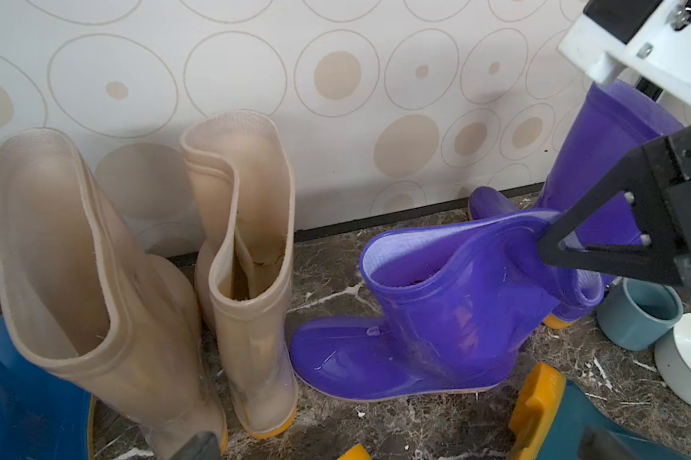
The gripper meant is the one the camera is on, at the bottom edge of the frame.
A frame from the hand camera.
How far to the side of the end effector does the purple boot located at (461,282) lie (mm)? 39 mm to the right.
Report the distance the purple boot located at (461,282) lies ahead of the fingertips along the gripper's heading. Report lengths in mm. Approx. 145 mm.
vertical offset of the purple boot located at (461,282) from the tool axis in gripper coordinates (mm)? 54 mm down.
